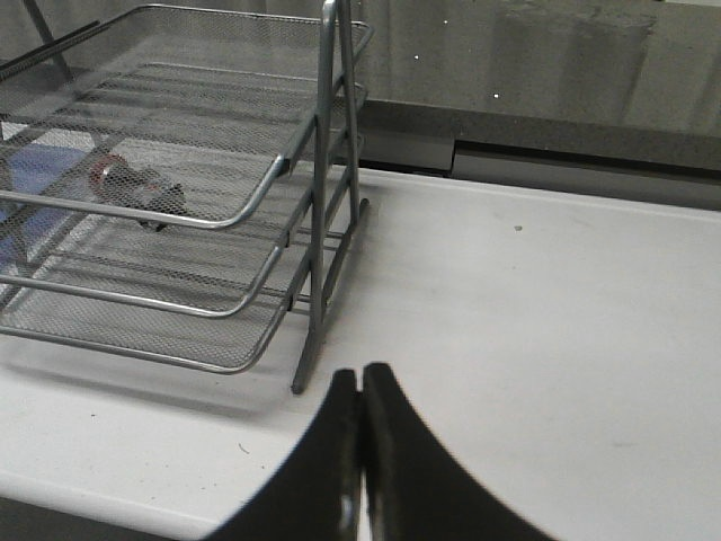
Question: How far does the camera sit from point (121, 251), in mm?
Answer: 552 millimeters

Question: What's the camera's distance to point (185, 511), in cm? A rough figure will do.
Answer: 36 centimeters

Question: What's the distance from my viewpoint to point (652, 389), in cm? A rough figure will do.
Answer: 45 centimeters

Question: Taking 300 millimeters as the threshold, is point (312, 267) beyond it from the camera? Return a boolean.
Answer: true

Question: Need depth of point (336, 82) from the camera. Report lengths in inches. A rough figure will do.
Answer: 17 inches

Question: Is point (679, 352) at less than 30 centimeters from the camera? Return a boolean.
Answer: false

